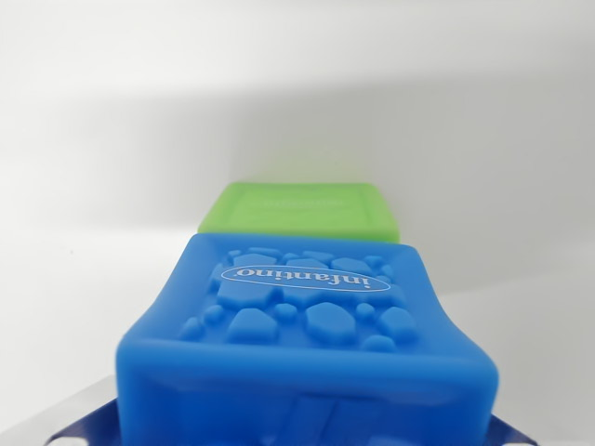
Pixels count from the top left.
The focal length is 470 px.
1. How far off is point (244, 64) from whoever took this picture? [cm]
around 16.2 cm
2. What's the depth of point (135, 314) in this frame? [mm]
around 189 mm
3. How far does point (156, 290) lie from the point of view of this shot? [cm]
around 18.6 cm
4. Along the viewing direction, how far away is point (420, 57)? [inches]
around 6.3 in
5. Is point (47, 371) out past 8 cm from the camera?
yes
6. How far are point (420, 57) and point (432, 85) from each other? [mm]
around 10 mm
